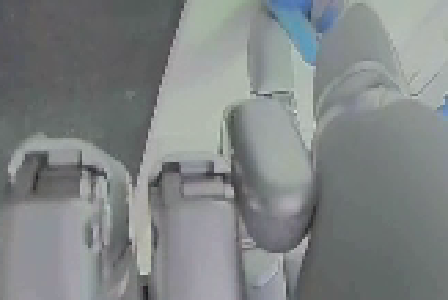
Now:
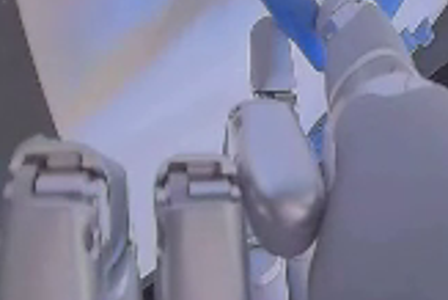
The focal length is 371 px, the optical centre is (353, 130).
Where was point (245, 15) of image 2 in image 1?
hidden
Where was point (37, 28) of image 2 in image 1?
out of view
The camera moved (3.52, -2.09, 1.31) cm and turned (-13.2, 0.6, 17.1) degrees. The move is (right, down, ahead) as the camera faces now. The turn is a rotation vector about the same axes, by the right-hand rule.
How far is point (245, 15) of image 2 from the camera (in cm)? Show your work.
In image 1: hidden, so can't triangulate
Depth by eye ~ 16.2 cm
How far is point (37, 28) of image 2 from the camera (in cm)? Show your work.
In image 1: out of view, so can't triangulate
Depth by eye ~ 8.5 cm
